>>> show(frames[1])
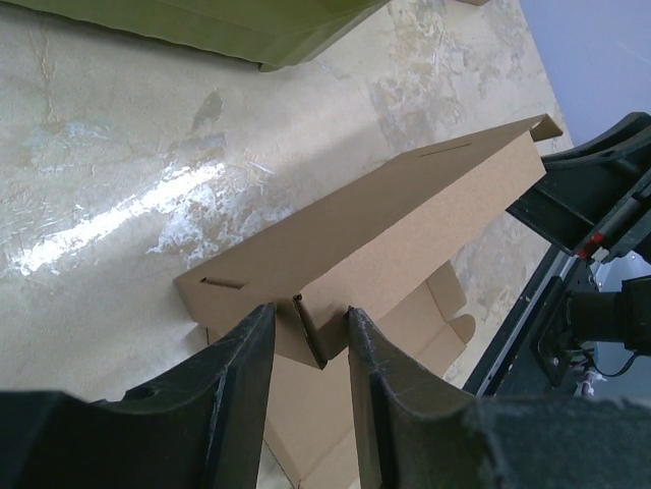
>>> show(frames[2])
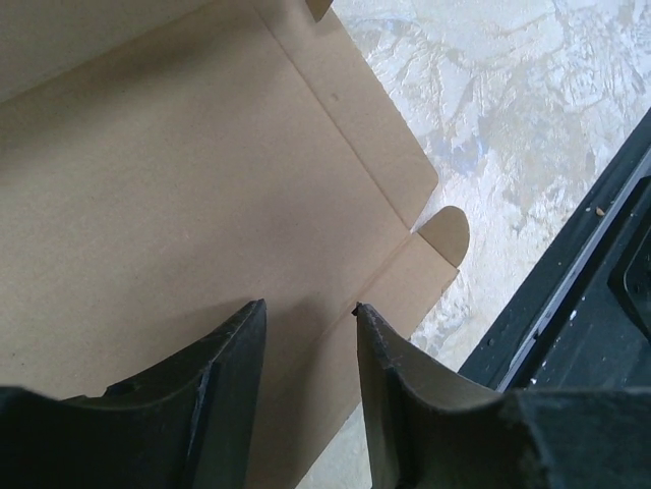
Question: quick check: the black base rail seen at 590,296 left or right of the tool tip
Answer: right

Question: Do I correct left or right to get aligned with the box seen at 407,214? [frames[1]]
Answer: right

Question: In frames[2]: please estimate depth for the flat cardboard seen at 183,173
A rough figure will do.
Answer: 15cm

